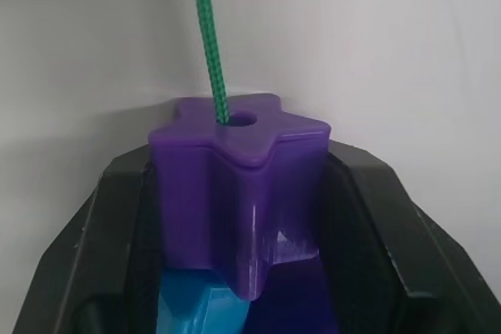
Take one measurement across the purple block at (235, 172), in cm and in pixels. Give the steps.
Real size ≈ 3.5 cm
Opposite edges: (224, 280), (243, 98)
Apparent size = sqrt((243 - 224)^2 + (280 - 98)^2) = 183 px
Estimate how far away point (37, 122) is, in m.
0.096
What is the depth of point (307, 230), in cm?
8.6
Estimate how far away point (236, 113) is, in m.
0.088
